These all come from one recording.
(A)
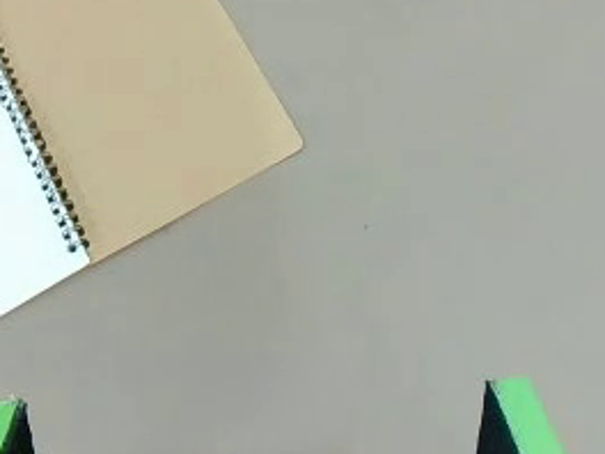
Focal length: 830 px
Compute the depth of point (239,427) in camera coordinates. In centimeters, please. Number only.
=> 42.9
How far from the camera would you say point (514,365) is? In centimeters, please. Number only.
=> 41.9
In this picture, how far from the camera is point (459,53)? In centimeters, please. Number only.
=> 45.9
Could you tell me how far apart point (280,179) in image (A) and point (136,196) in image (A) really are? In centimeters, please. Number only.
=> 8.3
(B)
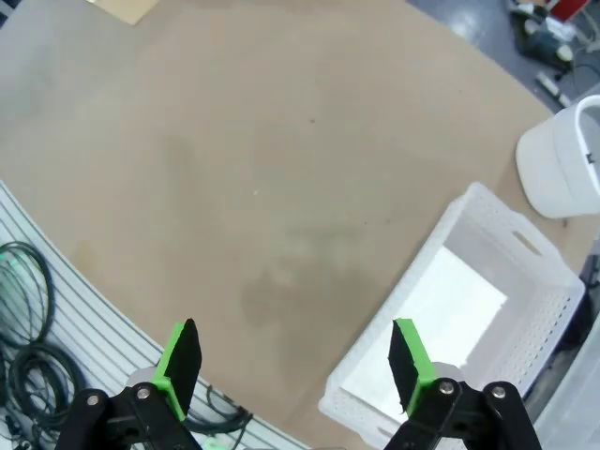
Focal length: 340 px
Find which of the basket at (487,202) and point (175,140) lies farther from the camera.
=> point (175,140)
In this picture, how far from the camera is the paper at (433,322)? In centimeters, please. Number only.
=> 38.7
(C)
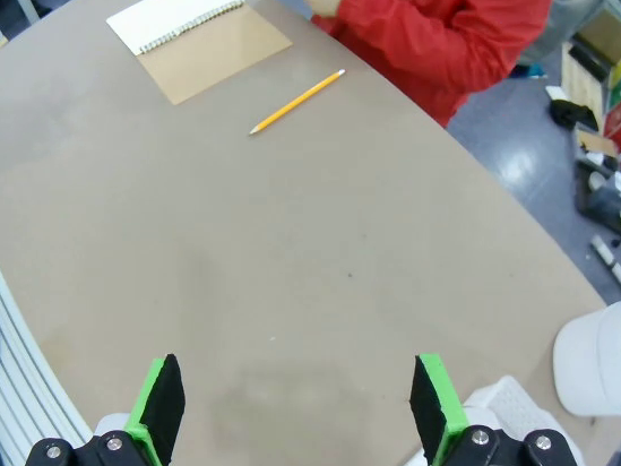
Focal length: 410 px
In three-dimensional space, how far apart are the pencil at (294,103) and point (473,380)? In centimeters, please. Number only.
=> 42.4
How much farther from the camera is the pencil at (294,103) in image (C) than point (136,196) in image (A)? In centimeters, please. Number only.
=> 8.2
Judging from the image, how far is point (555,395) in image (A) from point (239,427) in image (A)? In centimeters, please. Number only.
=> 16.5
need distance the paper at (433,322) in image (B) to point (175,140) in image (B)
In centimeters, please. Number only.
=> 39.9
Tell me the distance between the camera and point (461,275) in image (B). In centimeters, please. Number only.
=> 38.9
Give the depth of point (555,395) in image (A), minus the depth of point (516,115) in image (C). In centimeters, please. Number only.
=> -135.6
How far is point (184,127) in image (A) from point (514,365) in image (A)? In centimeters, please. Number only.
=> 22.6
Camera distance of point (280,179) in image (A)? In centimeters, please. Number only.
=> 45.6
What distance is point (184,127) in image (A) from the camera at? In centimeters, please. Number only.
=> 46.9
